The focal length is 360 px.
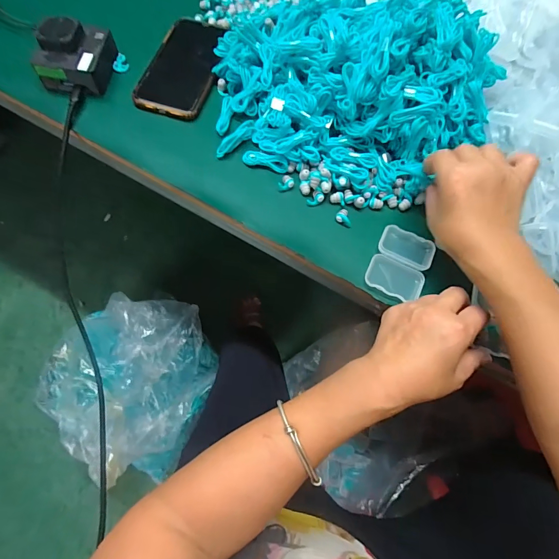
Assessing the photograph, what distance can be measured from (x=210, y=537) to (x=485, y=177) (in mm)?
342

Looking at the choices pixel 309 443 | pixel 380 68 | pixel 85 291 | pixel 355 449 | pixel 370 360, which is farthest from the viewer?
pixel 85 291

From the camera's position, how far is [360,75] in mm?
346

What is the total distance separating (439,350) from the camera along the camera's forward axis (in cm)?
28.0

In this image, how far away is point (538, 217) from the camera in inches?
14.33

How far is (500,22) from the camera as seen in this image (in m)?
0.413

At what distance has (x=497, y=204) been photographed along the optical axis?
0.963 ft

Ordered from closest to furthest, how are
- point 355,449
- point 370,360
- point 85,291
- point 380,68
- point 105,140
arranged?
point 370,360 → point 380,68 → point 105,140 → point 355,449 → point 85,291

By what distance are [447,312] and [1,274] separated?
1231 mm

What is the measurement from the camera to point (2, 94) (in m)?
0.431

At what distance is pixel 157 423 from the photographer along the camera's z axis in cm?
74.7

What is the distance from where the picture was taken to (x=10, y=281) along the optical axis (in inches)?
41.16

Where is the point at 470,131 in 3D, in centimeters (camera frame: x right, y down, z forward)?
(21.1, -16.3, 39.3)

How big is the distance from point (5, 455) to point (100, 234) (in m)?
0.624

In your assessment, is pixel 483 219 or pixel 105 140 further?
pixel 105 140

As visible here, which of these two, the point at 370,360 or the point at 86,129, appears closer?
the point at 370,360

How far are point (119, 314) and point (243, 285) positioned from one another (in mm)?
576

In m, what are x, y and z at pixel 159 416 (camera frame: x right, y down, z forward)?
(-0.252, 0.287, 0.748)

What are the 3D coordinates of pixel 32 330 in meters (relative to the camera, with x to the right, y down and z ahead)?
(-0.697, 0.143, 1.005)

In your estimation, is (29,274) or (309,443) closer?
(309,443)

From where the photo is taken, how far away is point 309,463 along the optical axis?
270 millimetres

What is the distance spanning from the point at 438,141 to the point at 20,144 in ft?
4.588

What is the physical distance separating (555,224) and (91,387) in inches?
29.94
